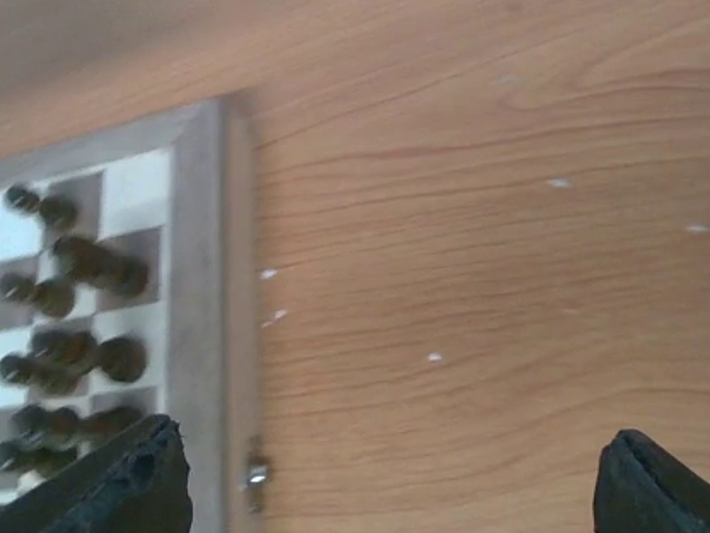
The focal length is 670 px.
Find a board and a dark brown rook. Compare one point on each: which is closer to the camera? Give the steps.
Board: at (159, 187), depth ≈ 26.5 cm
Dark brown rook: at (122, 356), depth ≈ 23.4 cm
Comparison: 23.4 < 26.5
Closer: dark brown rook
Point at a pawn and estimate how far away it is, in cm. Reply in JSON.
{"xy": [50, 296], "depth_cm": 25.1}
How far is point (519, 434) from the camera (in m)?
0.216
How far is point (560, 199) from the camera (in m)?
0.236
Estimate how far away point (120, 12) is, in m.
0.343
